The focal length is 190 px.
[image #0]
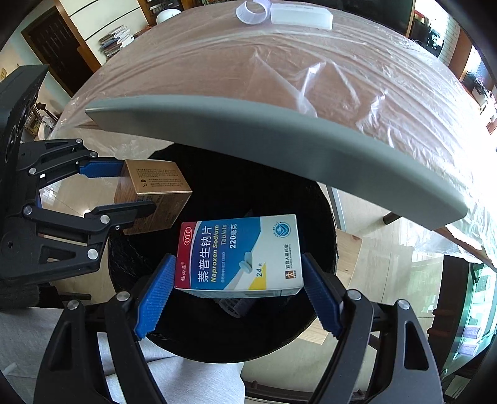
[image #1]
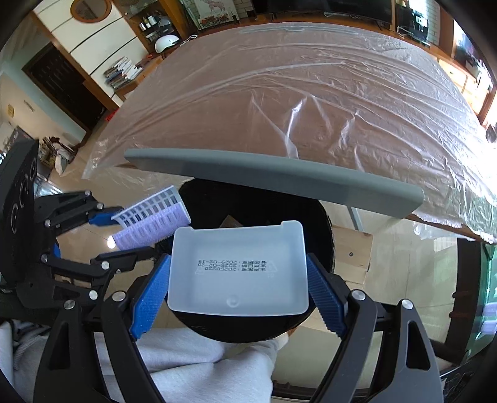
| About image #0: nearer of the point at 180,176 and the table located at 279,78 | The table located at 279,78. |
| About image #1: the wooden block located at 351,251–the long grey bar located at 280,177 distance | 0.387 m. |
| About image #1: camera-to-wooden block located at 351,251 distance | 0.405 m. |
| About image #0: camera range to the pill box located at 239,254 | 0.106 m. |
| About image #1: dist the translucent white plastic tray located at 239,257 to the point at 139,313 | 0.056 m. |
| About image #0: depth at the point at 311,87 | 0.106 m. |
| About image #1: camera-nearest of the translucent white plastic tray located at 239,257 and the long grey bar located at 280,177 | The translucent white plastic tray. |
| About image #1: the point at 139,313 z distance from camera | 0.062 m. |
